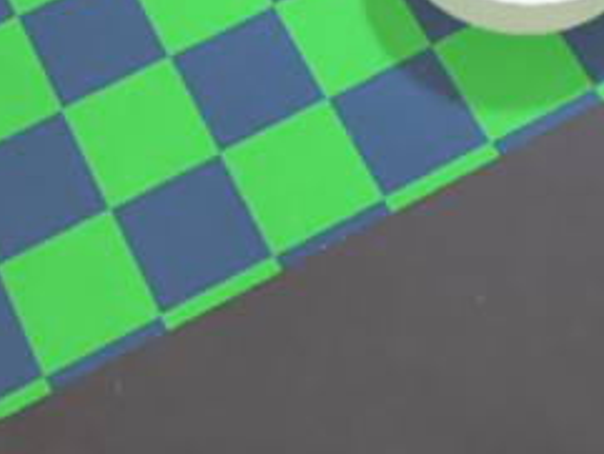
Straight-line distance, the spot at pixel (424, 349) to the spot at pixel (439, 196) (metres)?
approximately 0.057 metres
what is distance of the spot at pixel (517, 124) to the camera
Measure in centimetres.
approximately 35.3 centimetres
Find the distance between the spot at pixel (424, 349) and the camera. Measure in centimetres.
approximately 33.4 centimetres
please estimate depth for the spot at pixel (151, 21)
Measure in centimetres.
approximately 38.2 centimetres
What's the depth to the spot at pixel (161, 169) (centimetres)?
approximately 36.4 centimetres
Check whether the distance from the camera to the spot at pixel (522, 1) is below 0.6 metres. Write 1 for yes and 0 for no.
1
